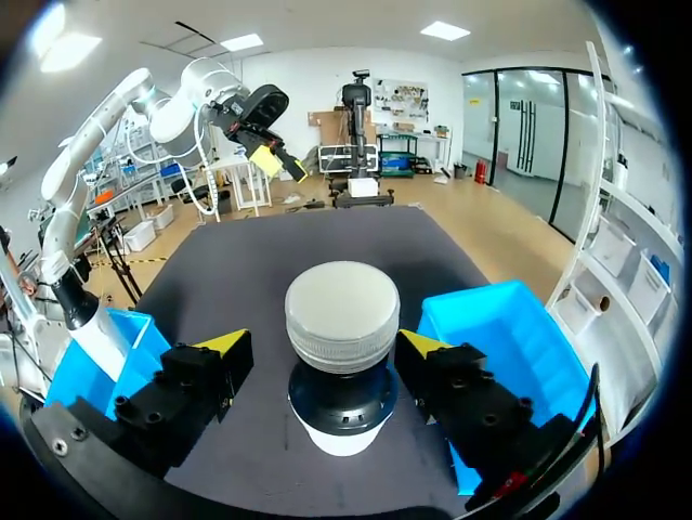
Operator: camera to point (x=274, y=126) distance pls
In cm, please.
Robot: About 350.1 cm
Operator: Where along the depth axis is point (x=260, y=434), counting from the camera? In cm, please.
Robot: About 17.4 cm
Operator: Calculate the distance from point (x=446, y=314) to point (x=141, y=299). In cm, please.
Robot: About 54.1 cm
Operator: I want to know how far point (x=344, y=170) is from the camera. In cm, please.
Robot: About 348.3 cm
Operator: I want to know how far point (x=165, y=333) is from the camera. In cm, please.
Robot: About 26.9 cm
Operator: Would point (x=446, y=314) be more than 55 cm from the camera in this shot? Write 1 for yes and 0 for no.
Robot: 0
